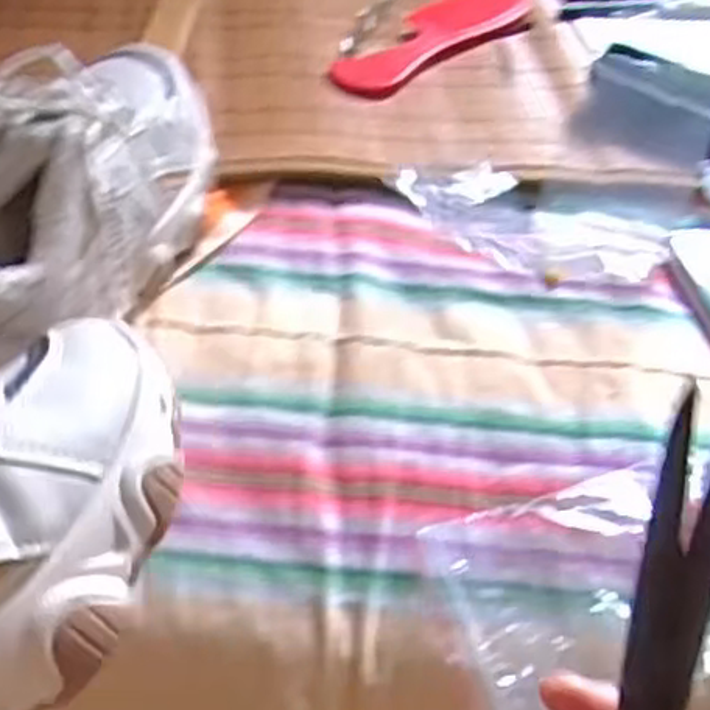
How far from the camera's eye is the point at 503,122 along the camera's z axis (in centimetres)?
68.0

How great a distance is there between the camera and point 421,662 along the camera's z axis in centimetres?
43.5

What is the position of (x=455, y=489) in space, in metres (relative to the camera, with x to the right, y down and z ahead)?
(0.046, 0.062, 0.476)

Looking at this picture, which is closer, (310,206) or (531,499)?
(531,499)

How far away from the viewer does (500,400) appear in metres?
0.51

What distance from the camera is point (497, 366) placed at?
52.6 centimetres

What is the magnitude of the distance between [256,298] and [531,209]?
180 mm

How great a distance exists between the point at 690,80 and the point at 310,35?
0.924 ft

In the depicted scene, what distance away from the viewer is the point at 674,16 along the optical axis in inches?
32.77

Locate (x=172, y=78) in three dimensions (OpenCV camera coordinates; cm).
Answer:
(-10.1, -15.2, 56.7)

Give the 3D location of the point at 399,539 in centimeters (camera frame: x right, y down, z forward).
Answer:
(2.0, 8.2, 46.1)

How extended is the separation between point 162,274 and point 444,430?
168 mm

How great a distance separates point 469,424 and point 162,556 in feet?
0.52

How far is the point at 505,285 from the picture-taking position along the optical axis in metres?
0.57

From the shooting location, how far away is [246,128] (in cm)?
63.6

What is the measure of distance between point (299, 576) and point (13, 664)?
22.2 centimetres

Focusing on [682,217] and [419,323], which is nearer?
[419,323]

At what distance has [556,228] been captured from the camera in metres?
0.60

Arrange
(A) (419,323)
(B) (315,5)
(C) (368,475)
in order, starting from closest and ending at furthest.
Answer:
(C) (368,475), (A) (419,323), (B) (315,5)

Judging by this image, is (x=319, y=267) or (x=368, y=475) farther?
(x=319, y=267)

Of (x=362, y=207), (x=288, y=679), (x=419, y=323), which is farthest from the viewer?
(x=362, y=207)

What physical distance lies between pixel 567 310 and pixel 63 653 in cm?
38.3

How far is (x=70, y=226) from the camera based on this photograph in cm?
44.2
